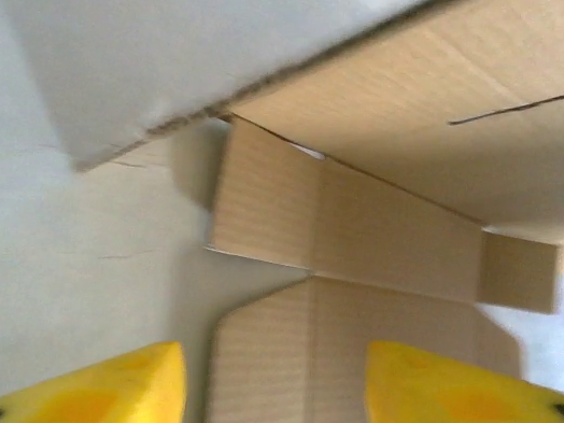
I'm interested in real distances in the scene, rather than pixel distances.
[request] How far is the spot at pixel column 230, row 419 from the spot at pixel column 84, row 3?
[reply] around 5.3 inches
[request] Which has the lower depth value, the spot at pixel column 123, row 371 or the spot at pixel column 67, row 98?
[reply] the spot at pixel column 123, row 371
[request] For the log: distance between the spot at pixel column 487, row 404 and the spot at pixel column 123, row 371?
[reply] around 2.5 inches
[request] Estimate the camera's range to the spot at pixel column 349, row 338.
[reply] around 7.1 inches
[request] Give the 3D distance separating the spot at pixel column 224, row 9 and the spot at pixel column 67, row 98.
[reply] around 3.0 inches
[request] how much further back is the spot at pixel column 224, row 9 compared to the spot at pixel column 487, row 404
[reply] around 3.5 inches
